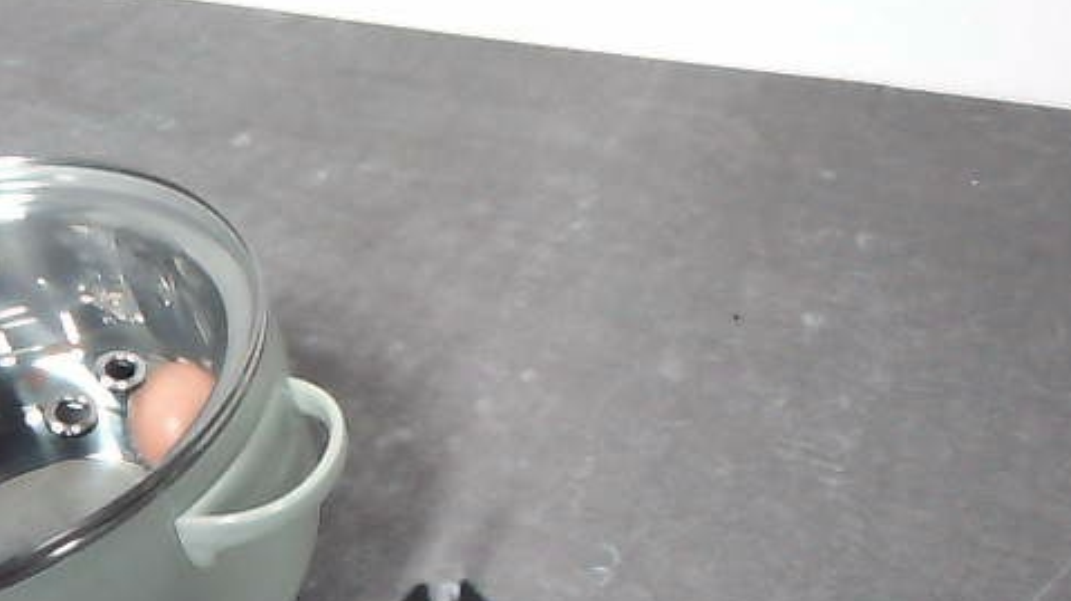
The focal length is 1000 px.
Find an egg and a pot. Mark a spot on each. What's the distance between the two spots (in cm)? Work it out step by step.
Egg: pixel (164, 407), depth ≈ 41.5 cm
Pot: pixel (25, 463), depth ≈ 45.1 cm
Gap in the image plane ≈ 7.6 cm
Depth gap = 45.1 - 41.5 = 3.6 cm
Distance = √(gap in the image plane² + depth gap²) = √(7.6² + 3.6²) = 8.4 cm
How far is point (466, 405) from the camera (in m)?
0.51
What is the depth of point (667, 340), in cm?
53.9
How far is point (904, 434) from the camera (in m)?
0.48
